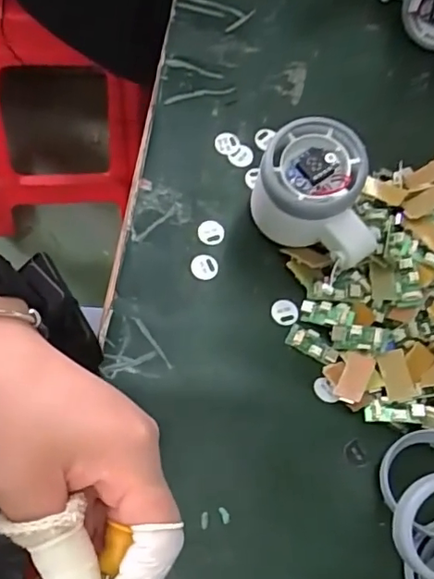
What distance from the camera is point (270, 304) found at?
1.190 ft

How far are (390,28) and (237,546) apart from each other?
1.332 feet

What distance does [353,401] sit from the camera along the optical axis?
1.081 ft

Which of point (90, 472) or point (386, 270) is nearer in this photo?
point (90, 472)

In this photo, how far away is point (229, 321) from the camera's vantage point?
34.8 cm

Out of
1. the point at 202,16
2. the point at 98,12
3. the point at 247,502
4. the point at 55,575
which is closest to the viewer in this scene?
the point at 55,575

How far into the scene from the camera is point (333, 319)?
1.191 ft

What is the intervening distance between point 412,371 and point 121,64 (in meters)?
0.885

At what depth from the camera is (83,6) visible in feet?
2.950

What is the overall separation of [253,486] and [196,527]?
40 mm

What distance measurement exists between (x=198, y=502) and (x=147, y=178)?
210 mm

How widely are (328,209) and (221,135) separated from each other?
0.108 m

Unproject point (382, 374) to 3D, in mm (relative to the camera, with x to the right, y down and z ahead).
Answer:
(98, 53, 345)

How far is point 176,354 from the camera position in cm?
32.9

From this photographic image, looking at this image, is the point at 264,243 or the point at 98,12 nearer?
the point at 264,243

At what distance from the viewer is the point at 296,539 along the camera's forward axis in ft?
0.982

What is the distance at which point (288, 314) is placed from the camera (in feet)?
1.186

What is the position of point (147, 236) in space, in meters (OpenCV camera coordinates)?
(-0.046, -0.032, 0.365)

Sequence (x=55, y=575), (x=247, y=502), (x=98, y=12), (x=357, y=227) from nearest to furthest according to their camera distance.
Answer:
(x=55, y=575) < (x=247, y=502) < (x=357, y=227) < (x=98, y=12)

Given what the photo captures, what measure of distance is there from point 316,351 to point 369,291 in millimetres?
56

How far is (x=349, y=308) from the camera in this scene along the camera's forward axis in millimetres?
367

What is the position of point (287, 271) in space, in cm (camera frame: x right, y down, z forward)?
(4.4, -0.9, 37.4)

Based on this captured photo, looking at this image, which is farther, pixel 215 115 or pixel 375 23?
pixel 375 23
